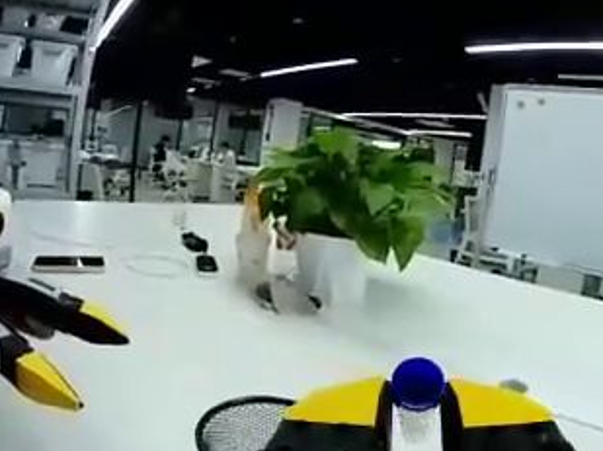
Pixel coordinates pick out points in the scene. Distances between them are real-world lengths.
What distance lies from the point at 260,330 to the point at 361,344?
15.8cm

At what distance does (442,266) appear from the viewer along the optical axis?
1163 millimetres

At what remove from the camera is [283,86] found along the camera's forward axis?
5.385m

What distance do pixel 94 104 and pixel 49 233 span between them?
449.5 cm

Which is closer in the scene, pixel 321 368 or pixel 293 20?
pixel 321 368

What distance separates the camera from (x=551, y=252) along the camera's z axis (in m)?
1.205

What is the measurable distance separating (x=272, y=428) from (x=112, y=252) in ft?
2.760

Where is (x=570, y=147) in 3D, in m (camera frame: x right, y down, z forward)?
(0.883, -0.255, 1.134)

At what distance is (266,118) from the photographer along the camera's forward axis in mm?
5365

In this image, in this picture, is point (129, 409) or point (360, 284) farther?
point (360, 284)

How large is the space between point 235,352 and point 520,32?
4340 mm

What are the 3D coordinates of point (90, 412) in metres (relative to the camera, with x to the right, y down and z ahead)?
(-0.234, 0.195, 0.362)

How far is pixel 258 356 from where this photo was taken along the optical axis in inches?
21.63

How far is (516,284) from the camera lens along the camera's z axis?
1011 millimetres

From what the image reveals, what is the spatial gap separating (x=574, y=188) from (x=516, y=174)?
229 millimetres

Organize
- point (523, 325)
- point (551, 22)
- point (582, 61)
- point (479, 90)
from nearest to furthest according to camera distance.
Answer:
point (523, 325), point (551, 22), point (582, 61), point (479, 90)

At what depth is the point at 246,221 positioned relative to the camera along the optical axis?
0.933 meters

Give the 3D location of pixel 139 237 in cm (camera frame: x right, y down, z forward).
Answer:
(-48.4, 4.1, 115.4)

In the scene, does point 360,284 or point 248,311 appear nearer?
point 248,311

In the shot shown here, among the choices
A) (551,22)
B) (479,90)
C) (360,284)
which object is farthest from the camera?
(479,90)

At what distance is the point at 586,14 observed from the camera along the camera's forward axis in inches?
104.71

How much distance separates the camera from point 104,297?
68.0cm
